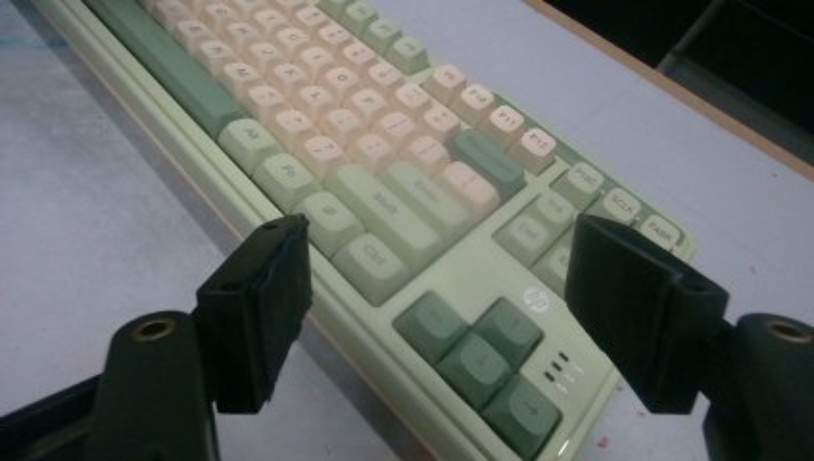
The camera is 144 mm above the table.
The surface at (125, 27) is 27 mm above the table.
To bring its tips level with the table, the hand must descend 57 mm.
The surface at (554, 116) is 0 mm above the table.
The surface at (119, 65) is 19 mm above the table.
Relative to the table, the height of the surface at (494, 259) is 25 mm.
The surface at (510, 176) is 35 mm above the table.
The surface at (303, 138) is 29 mm above the table.
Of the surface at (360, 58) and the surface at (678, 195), the surface at (678, 195) is lower.
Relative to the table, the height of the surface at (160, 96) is 21 mm.
